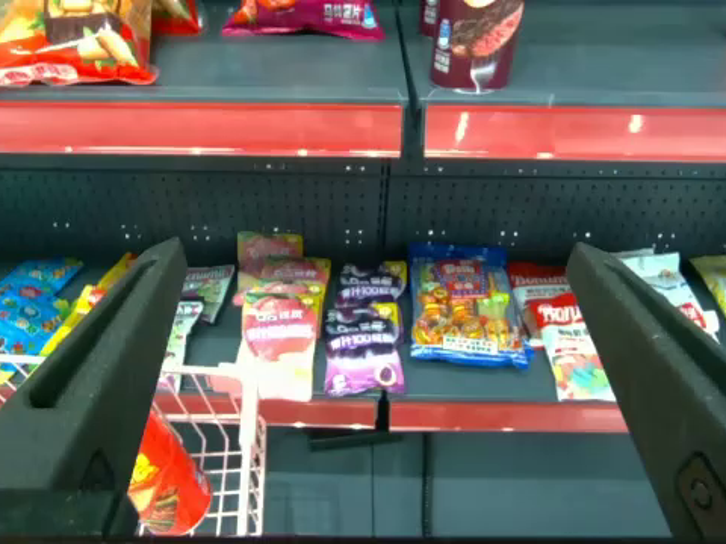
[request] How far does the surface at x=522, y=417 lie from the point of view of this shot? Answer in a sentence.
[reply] In camera coordinates, the surface at x=522, y=417 has a depth of 65.7 cm.
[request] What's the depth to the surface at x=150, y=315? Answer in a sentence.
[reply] From the viewpoint of this photo, the surface at x=150, y=315 is 10.1 cm away.
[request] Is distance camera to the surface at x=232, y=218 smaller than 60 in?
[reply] yes
